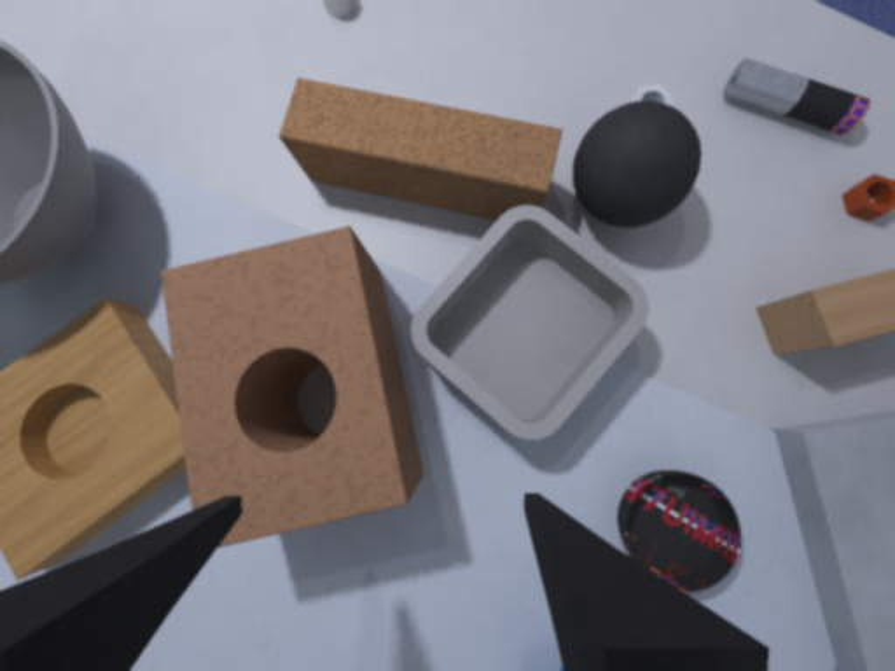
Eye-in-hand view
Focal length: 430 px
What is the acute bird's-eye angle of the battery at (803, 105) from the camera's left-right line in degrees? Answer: About 24 deg
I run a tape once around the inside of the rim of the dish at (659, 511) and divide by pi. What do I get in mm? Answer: About 49 mm
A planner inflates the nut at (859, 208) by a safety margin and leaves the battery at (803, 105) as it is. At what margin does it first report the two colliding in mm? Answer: About 26 mm
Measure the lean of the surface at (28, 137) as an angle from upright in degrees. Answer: About 39 deg
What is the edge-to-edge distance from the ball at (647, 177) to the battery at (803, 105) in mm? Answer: About 56 mm
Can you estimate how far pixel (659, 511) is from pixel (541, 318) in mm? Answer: About 108 mm
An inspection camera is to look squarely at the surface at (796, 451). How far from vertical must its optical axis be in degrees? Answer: About 90 deg
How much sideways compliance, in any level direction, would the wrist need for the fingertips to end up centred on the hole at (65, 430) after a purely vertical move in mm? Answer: About 169 mm
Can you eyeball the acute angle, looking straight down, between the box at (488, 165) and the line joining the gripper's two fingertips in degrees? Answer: About 15 deg
